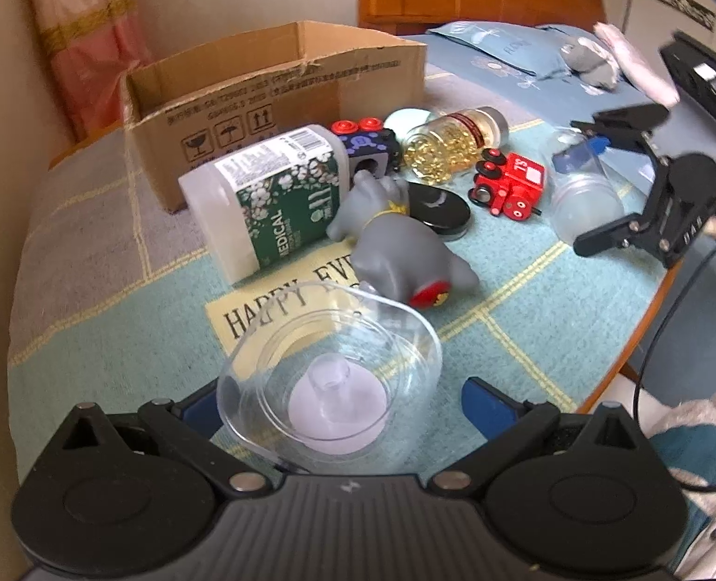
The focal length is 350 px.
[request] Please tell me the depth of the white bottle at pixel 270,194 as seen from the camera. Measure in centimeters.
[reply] Approx. 15.6 cm
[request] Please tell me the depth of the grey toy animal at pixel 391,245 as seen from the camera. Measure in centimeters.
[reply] Approx. 14.5 cm
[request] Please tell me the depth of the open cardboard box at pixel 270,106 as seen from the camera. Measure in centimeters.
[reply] Approx. 21.2 cm
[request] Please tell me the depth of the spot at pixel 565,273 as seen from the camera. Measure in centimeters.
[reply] Approx. 19.2 cm
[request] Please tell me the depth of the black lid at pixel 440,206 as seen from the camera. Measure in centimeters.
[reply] Approx. 20.8 cm
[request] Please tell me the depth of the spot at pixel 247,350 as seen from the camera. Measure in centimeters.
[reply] Approx. 14.4 cm
